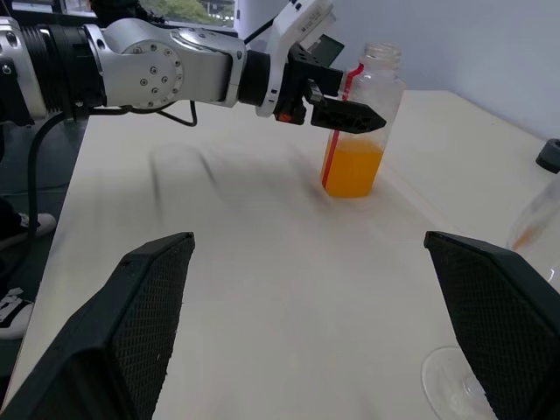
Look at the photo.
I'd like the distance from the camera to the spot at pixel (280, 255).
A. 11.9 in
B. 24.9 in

A

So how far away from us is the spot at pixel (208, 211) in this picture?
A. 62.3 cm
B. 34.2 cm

B

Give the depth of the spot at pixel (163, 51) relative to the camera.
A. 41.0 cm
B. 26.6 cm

B

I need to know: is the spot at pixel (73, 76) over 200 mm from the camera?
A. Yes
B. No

A

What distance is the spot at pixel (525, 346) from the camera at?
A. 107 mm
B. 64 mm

B

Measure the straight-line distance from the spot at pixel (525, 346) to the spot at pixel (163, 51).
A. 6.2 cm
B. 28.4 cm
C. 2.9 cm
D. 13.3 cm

B

